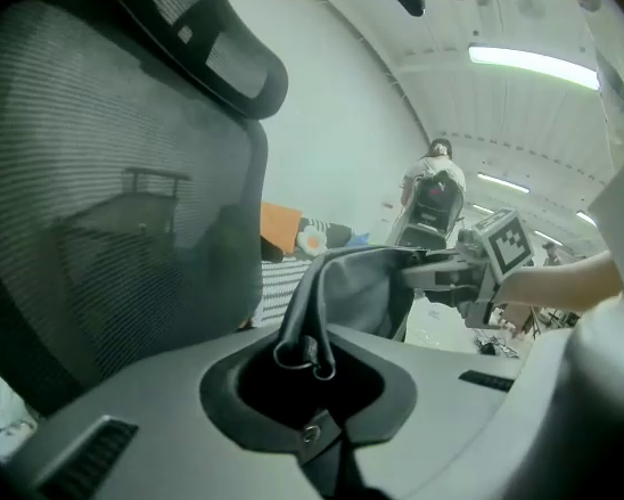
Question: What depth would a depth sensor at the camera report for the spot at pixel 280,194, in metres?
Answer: 1.4

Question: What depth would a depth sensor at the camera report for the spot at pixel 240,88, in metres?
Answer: 0.2

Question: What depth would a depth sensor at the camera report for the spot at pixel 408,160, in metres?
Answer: 2.6

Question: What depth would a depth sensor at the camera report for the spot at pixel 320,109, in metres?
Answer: 1.3

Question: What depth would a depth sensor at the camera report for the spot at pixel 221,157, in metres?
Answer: 0.2

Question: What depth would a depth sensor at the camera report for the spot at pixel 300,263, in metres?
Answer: 1.2

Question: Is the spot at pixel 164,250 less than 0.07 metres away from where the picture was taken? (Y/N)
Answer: N

